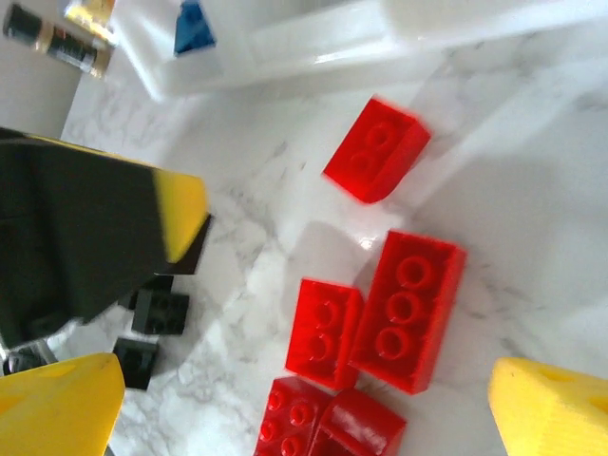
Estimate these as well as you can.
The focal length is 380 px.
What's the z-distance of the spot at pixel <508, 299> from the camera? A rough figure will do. The camera depth at the spot at pixel <508, 299> is 15 cm.
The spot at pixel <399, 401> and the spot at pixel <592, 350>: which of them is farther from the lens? Of the spot at pixel <399, 401> and the spot at pixel <592, 350>, the more remote from the camera is the spot at pixel <399, 401>.
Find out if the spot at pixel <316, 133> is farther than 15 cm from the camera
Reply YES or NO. YES
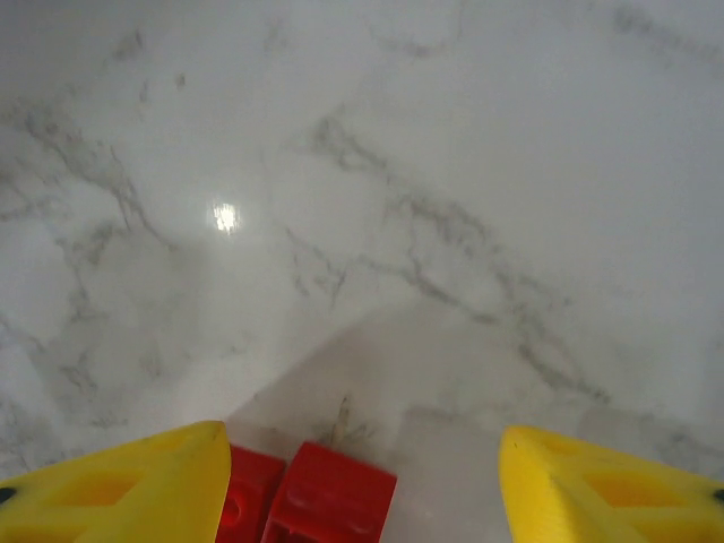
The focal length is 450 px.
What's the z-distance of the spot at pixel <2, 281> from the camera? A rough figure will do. The camera depth at the spot at pixel <2, 281> is 17 cm.
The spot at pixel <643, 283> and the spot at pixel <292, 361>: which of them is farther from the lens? Of the spot at pixel <643, 283> and the spot at pixel <292, 361>, the more remote from the camera is the spot at pixel <292, 361>.
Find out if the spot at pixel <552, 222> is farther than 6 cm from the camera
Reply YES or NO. YES
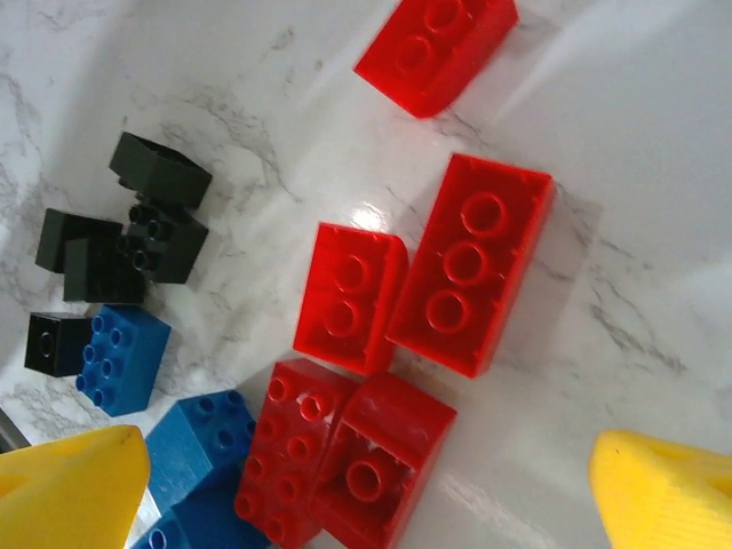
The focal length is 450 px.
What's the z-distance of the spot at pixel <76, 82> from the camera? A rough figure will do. The camera depth at the spot at pixel <76, 82> is 29 cm.
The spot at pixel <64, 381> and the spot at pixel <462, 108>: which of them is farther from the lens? Of the spot at pixel <64, 381> and the spot at pixel <462, 108>, the more remote from the camera is the spot at pixel <64, 381>.
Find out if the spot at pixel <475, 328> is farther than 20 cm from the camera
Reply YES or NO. NO
